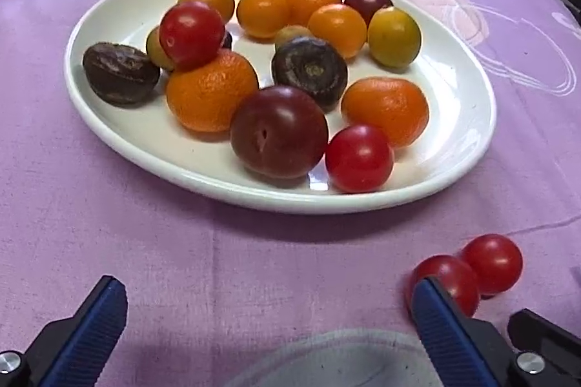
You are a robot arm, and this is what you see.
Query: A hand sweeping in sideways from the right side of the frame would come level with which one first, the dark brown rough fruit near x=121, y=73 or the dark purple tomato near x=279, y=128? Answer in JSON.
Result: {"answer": "the dark purple tomato"}
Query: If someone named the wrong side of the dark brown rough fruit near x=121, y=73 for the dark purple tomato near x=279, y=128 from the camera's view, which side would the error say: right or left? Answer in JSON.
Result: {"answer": "left"}
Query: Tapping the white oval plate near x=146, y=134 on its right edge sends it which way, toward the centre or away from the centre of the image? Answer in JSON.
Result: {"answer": "away from the centre"}
